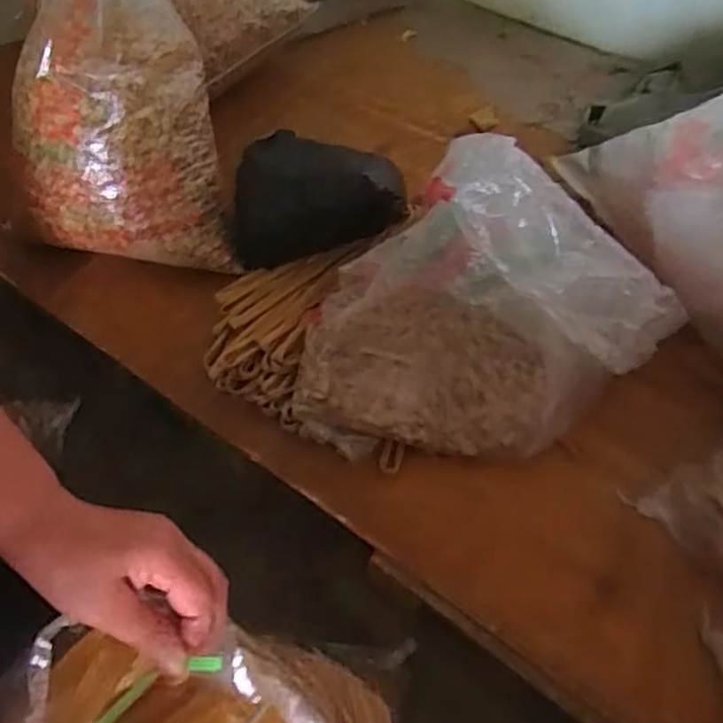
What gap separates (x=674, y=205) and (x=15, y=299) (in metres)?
1.195

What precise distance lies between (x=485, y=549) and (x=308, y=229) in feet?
1.919

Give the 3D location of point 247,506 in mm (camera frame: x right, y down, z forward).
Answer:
(-207, 252, 1272)

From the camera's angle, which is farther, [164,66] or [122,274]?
[122,274]

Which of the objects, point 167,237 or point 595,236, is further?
point 167,237

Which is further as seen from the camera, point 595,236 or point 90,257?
point 90,257

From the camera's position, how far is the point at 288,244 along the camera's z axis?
1.237 metres

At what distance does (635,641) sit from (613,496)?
0.190 meters

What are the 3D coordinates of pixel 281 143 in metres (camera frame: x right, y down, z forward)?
(-0.144, -0.392, 1.200)

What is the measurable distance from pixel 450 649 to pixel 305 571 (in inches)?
10.17

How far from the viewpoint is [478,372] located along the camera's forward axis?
3.504ft

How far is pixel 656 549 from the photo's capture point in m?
1.031

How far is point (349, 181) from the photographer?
1.138 metres

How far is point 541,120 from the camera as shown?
1448mm

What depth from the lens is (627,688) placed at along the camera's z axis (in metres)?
0.954

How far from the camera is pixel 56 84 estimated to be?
103.4 centimetres

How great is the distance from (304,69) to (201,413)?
90.8 cm

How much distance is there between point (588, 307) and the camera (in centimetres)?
103.6

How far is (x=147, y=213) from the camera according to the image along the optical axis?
115.6 cm

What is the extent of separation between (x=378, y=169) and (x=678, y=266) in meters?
0.499

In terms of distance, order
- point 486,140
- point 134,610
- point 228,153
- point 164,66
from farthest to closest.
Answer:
point 228,153, point 164,66, point 486,140, point 134,610

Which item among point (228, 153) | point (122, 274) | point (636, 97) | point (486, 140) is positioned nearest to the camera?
point (486, 140)

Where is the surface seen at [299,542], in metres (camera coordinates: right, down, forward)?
(-0.111, 0.305, 1.246)
